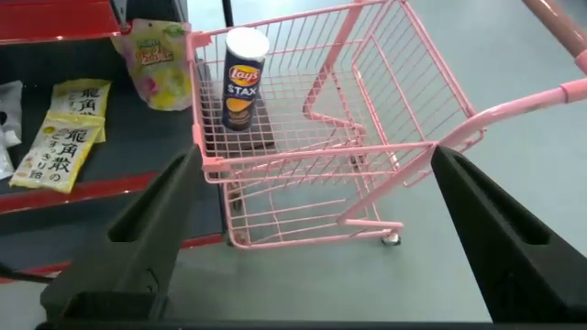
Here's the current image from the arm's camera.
The point at (188, 71) closer than the point at (560, 183)? True or false? True.
Which is the more distant of the point at (438, 203) and the point at (85, 43)? Use a full sentence. Between the point at (438, 203) and the point at (85, 43), the one lying at greater depth is the point at (438, 203).
Quick one: the point at (82, 24) or the point at (339, 247), which is farther out from the camera? Use a full sentence. Between the point at (82, 24) and the point at (339, 247), the one that lies farther from the camera is the point at (339, 247).
